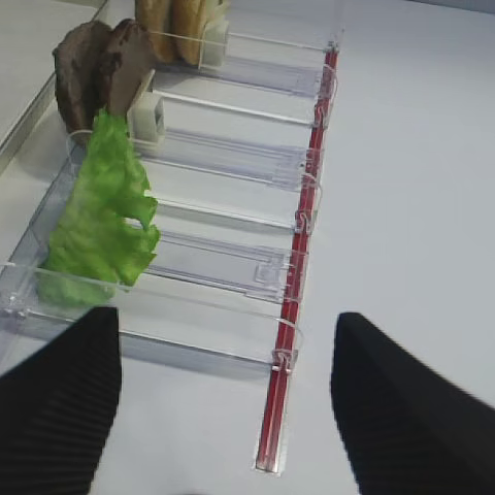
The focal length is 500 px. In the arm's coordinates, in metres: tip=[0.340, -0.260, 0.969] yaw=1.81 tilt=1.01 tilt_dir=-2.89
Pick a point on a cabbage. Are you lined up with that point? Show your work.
Cabbage: pixel (108, 217)
Where the gripper would land if lowered vertically: (235, 476)
Gap right in the image ≈ -0.070 m
Gap up in the image ≈ 0.118 m
Image right, in the arm's axes = (cos(yaw), sin(yaw)) = (cos(1.81), sin(1.81)) = (-0.237, 0.972)
Image up, in the arm's axes = (-sin(yaw), cos(yaw)) = (-0.972, -0.237)
Move = gap right × image right + gap up × image up = -0.070 × (-0.237, 0.972) + 0.118 × (-0.972, -0.237) = (-0.098, -0.096) m
New position = tip + move = (0.340, -0.260) + (-0.098, -0.096) = (0.242, -0.356) m
Length of the move = √((-0.098)² + (-0.096)²) = 0.137 m
Lined up (within 0.02 m)? 0.137 ≥ 0.02, so no
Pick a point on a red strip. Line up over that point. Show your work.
Red strip: pixel (298, 268)
Where the gripper would land if lowered vertically: (235, 476)
Gap right in the image ≈ 0.043 m
Gap up in the image ≈ 0.129 m
Image right, in the arm's axes = (cos(yaw), sin(yaw)) = (cos(1.81), sin(1.81)) = (-0.237, 0.972)
Image up, in the arm's axes = (-sin(yaw), cos(yaw)) = (-0.972, -0.237)
Move = gap right × image right + gap up × image up = 0.043 × (-0.237, 0.972) + 0.129 × (-0.972, -0.237) = (-0.136, 0.011) m
New position = tip + move = (0.340, -0.260) + (-0.136, 0.011) = (0.204, -0.249) m
Length of the move = √((-0.136)² + 0.011²) = 0.136 m
Lined up before moving (within 0.02 m)? 0.136 ≥ 0.02, so no
